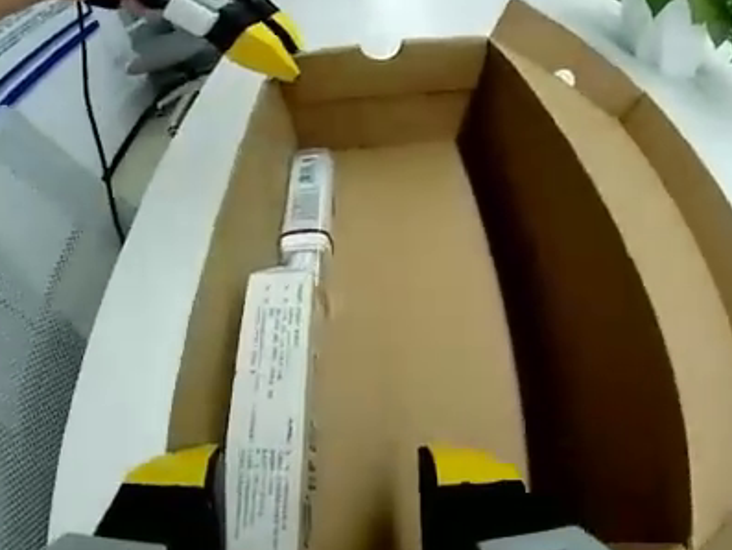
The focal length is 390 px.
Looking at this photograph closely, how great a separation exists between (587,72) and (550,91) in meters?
0.092

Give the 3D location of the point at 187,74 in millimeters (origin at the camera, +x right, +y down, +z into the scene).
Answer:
(-1071, -1255, 1989)

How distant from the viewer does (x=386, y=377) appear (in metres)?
0.190

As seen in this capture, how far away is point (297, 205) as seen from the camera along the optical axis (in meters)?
0.227

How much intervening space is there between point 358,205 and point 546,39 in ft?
0.623

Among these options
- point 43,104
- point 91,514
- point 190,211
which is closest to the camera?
point 91,514

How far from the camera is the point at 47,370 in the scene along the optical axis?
0.715 feet

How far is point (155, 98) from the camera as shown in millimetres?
2009

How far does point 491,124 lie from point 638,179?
0.106 meters

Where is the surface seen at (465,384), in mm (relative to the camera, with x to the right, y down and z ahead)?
(50, 54, 184)

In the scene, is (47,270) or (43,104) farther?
(43,104)

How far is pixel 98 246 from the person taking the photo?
27.0 centimetres

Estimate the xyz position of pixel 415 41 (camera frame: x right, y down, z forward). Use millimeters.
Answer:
(37, -155, 225)

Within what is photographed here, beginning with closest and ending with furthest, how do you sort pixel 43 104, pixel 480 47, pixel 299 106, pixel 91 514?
pixel 91 514 < pixel 480 47 < pixel 299 106 < pixel 43 104

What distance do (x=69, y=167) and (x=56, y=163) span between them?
0.042ft

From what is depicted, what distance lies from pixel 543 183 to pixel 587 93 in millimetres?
153

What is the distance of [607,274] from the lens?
0.426 ft

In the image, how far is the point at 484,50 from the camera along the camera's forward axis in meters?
0.227

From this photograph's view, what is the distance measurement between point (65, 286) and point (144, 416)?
0.142 m

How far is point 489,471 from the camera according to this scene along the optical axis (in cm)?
8.6

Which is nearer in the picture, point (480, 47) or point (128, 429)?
point (128, 429)

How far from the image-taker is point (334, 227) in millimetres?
251

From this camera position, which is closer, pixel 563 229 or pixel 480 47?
pixel 563 229
